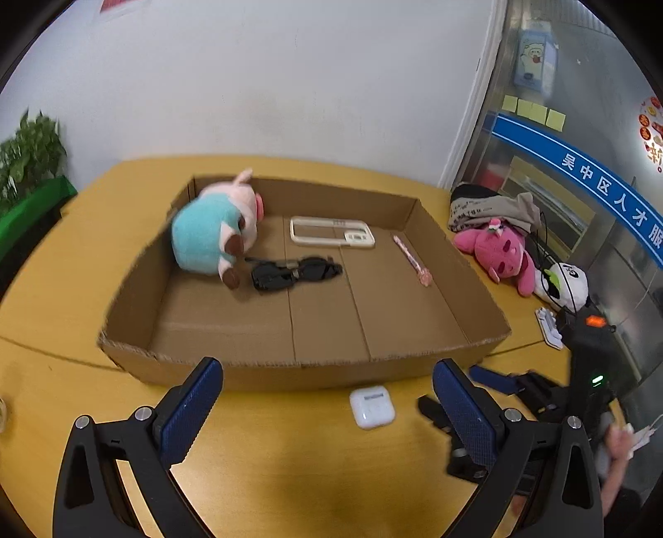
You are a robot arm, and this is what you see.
### At what distance from the camera does the point at <229, 206> appear? Report lengths in m. Return JSON.
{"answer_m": 0.289}

### Find which of the point at <262, 178> and the point at <211, 388> lies farther from the camera. Return JSON.
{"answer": "point at <262, 178>"}

### Does the point at <447, 230> fall at a range of less than 0.4 metres from the camera? Return JSON.
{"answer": false}

### How far is the point at <218, 416> from where the picture was taken? Report lengths in m. Return JSON.
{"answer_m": 0.202}

### What is the distance between the point at <205, 250> and the point at <229, 206>, measured point to point? Report lengths in m. Return JSON.
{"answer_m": 0.063}

### what is distance of the point at <373, 380> to the camera
Report lengths in m. Return JSON.
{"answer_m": 0.249}

### From this vantage point, how far off is the point at <205, 250>? Report lengths in m. Return JSON.
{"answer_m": 0.271}

